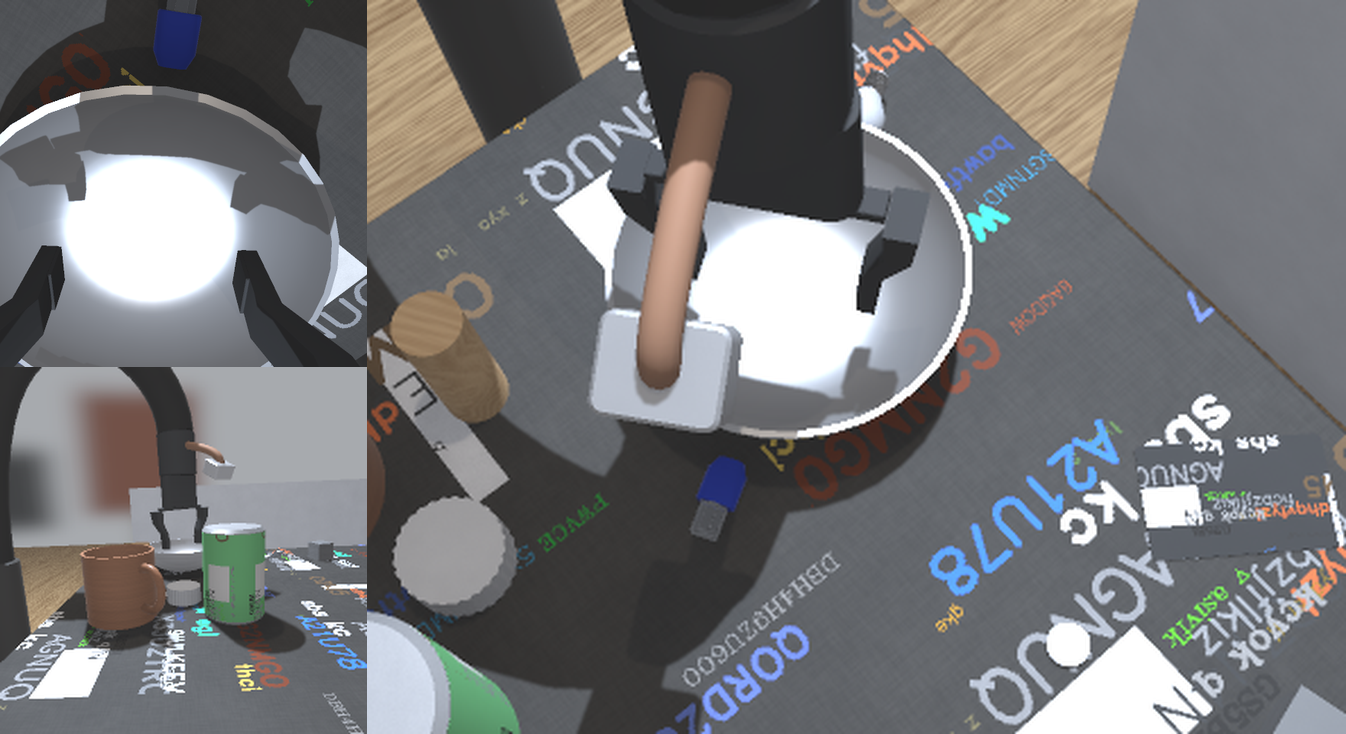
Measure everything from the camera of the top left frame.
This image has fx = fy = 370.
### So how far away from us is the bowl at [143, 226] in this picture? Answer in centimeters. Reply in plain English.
Approximately 19.9cm.

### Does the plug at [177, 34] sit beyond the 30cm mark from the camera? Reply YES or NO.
NO

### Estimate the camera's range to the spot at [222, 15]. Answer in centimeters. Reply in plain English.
16.0cm or so.

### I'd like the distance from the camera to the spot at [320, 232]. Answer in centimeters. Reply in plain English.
I'd estimate 16.4cm.

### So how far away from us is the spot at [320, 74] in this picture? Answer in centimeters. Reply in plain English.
The camera is 17.3cm from the spot at [320, 74].

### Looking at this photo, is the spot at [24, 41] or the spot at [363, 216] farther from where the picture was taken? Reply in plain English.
The spot at [363, 216] sits farther back.

